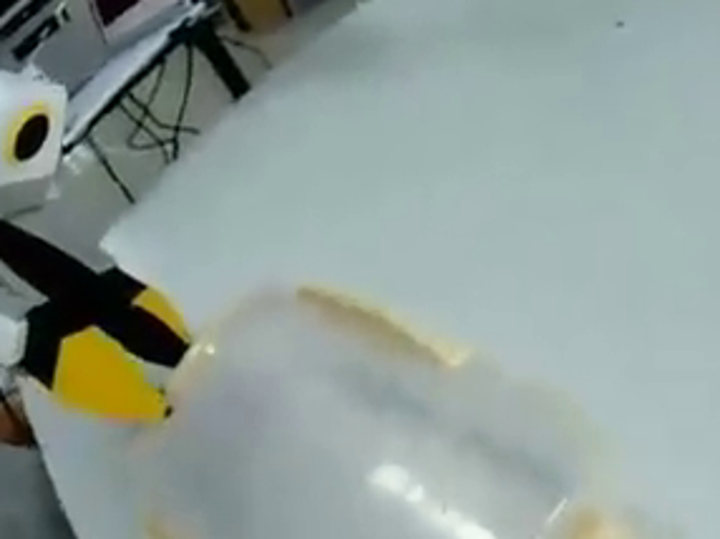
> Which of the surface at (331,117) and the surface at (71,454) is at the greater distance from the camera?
surface at (331,117)
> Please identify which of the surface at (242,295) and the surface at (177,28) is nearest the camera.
surface at (242,295)
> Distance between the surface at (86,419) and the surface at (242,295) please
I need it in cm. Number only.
17.5
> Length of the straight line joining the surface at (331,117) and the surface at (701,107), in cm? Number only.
33.8
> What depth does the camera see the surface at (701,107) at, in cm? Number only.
29.3
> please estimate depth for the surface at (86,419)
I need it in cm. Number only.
39.0
